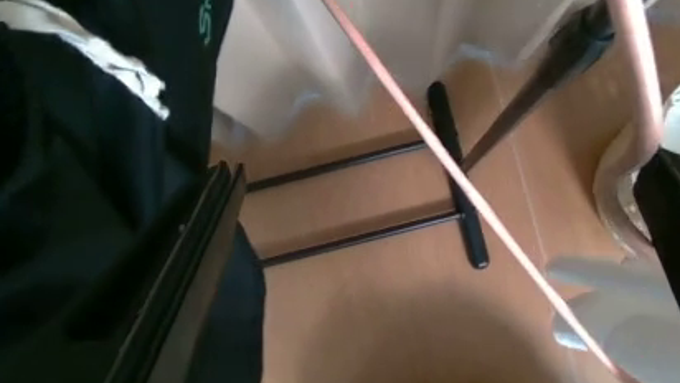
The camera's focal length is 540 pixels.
camera range to point (x=65, y=122): 28.0 cm.
viewer distance to point (x=500, y=162): 114.0 cm.
point-to-point distance point (x=542, y=10)–point (x=312, y=266): 67.4 cm.
camera proximity point (x=542, y=10) vs point (x=578, y=225): Point (x=542, y=10).
point (x=461, y=274) z-depth: 112.6 cm.
